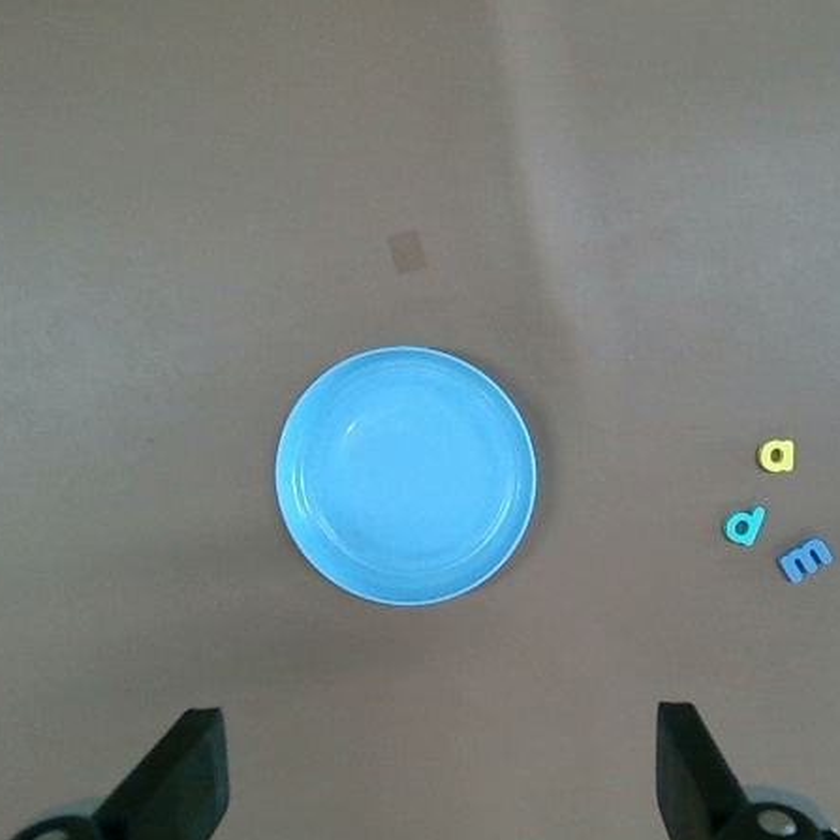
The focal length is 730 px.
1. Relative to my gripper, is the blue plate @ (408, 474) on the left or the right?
left
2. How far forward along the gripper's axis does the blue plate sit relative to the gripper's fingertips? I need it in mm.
409 millimeters
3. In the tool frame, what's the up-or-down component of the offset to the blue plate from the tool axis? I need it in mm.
3 millimeters up
